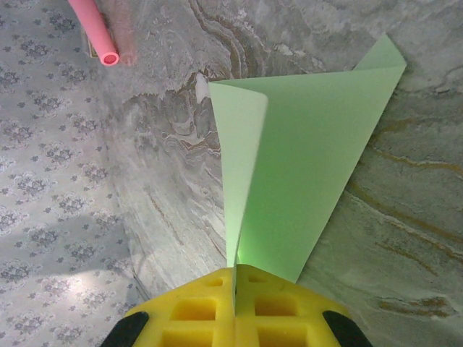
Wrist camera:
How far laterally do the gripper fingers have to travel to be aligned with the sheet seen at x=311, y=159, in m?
0.026 m right
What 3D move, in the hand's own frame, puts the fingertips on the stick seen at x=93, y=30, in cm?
16.8 cm left, then 8.5 cm up, then 31.2 cm forward
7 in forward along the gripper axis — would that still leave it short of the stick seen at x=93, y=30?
yes
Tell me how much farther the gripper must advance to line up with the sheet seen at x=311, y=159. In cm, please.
~2.0 cm
